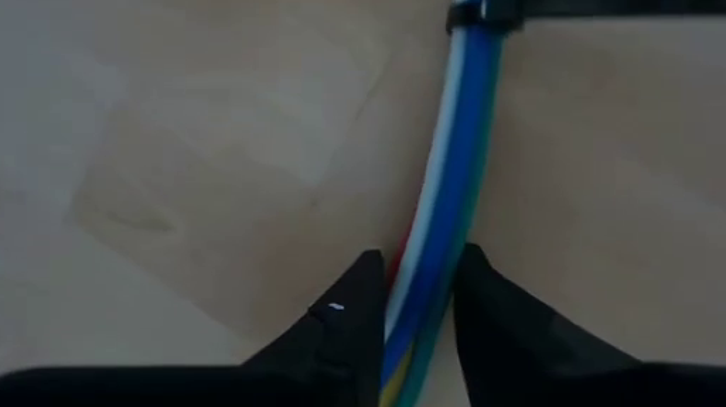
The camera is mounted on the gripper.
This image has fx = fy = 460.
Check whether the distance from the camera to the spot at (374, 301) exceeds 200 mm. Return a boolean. false
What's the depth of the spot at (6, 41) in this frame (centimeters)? 9.8
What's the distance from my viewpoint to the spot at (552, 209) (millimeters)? 93
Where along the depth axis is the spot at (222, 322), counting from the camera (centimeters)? 10.4
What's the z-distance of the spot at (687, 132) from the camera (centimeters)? 8.7
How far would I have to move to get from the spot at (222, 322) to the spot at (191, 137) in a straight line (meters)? 0.042
